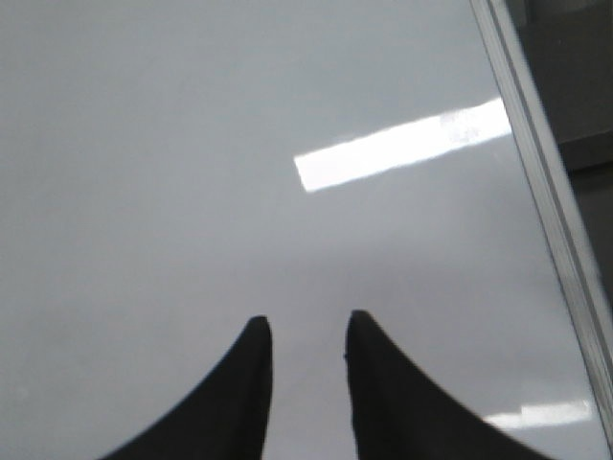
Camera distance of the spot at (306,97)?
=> 33.4 centimeters
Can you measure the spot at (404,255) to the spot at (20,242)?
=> 29.5 centimeters
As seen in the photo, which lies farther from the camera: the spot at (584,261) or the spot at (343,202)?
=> the spot at (343,202)
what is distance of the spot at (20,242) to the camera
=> 36.9 centimeters
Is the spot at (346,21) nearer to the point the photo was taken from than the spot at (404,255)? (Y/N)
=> N
